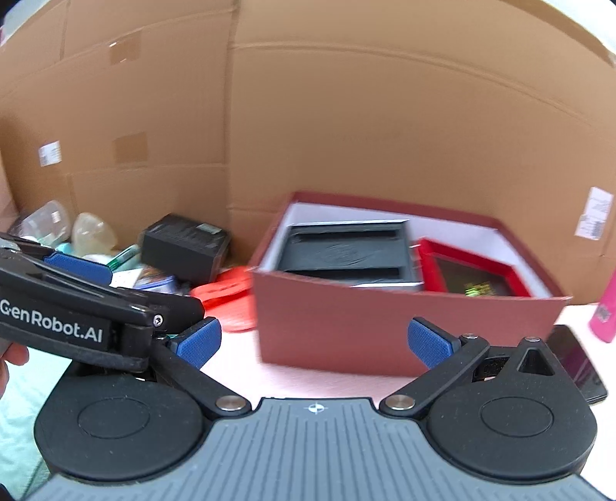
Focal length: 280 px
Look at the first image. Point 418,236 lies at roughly 372 mm from the camera.
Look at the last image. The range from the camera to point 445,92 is 295 mm.
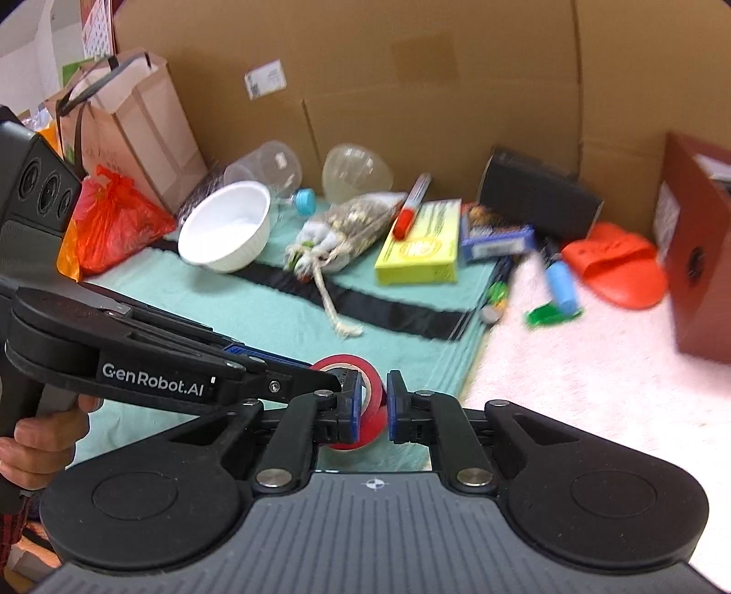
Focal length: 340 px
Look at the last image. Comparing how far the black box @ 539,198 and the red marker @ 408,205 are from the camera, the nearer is the black box.
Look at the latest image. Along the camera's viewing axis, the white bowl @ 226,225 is 378 mm out.
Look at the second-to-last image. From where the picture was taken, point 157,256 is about 320 mm away.
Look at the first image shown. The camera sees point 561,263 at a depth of 381 mm.
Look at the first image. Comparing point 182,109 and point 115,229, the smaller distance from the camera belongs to point 182,109.
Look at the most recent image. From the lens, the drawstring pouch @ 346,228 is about 302 mm away.
